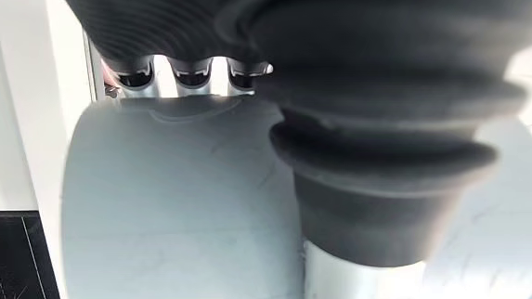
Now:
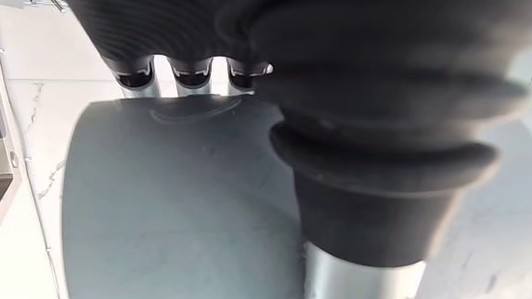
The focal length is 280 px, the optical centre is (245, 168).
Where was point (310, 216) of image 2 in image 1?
on the gripper
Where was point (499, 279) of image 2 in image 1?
moved
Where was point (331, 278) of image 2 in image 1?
on the gripper
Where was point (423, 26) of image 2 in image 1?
on the gripper
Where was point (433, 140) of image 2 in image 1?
on the gripper
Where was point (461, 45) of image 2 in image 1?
on the gripper
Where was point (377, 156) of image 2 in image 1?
on the gripper
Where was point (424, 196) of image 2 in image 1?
on the gripper
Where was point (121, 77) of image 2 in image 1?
on the gripper
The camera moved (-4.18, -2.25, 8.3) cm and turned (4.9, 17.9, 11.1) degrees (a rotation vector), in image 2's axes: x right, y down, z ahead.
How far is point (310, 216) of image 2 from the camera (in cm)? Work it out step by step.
Match in image 1: it moves with the camera, so can't triangulate
Depth ~ 6.9 cm
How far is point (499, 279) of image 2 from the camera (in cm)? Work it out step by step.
Match in image 1: it moved, so can't triangulate
Depth ~ 9.2 cm
